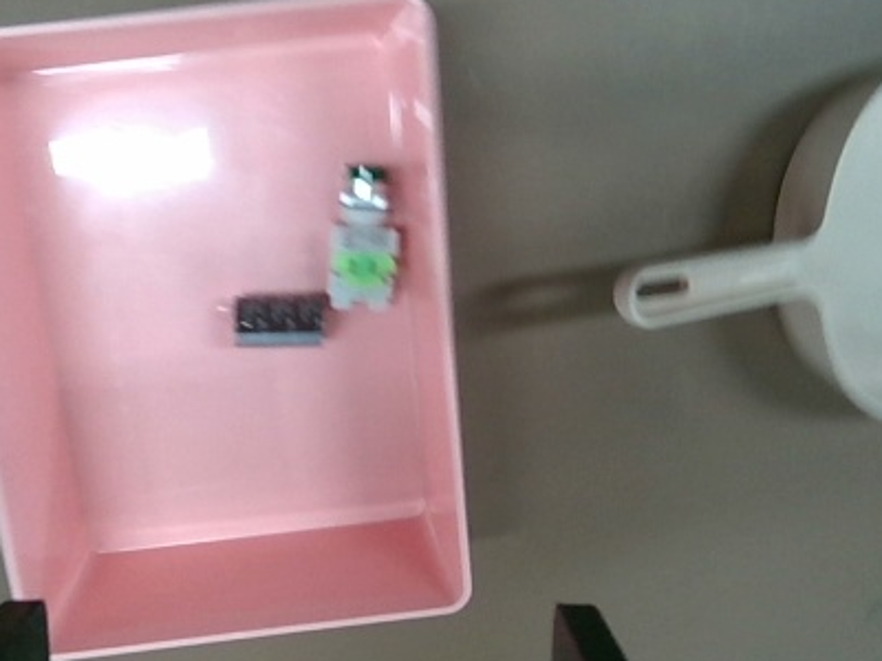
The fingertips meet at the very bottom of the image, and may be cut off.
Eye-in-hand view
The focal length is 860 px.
[request] Estimate how far the handle at pixel (724, 283) sits to the left or right of the gripper tips.
[reply] Something like 21.0 cm right.
[request] remaining gripper advance to the handle at pixel (724, 283)?
[reply] Still 30.5 cm.
[request] In the wrist camera's image, what's the vertical gap between the handle at pixel (724, 283) and the gripper's pointing direction?
[reply] 6.2 cm up in the tool frame.
